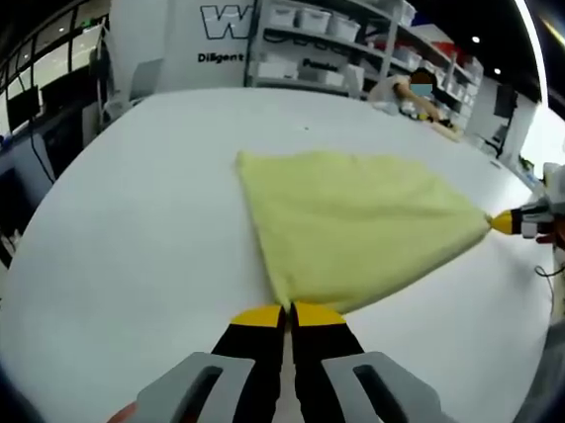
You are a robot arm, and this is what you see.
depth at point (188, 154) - 0.278m.
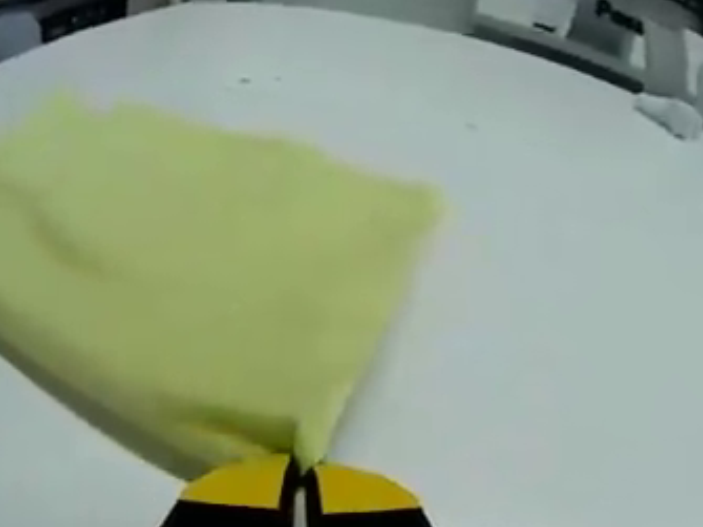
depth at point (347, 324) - 0.171m.
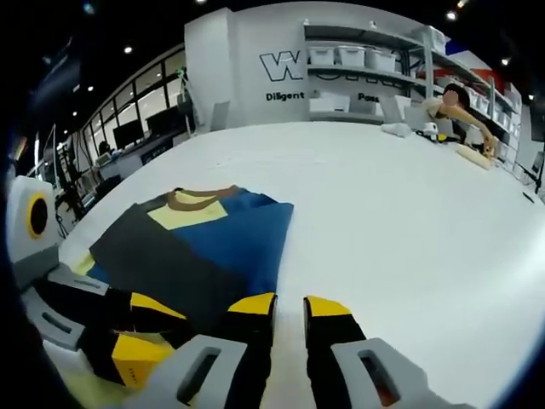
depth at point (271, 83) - 1.991m.
